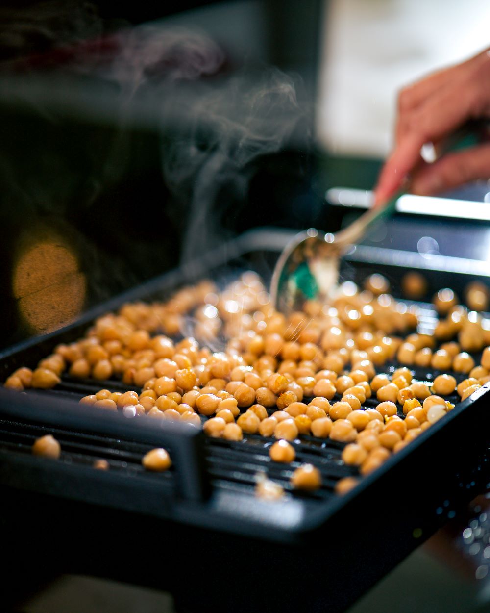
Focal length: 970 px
For a two-finger grasp, how wide is the metal spoon? Give it in inches. Use a full sentence.
The metal spoon has a width of 1.6in.
what is distance between the spoon handle at (365, 222) and the metal spoon at (317, 260)
Give it in inches. Use a full sentence.
The metal spoon at (317, 260) lies at a distance from the spoon handle at (365, 222) of about 1.8in.
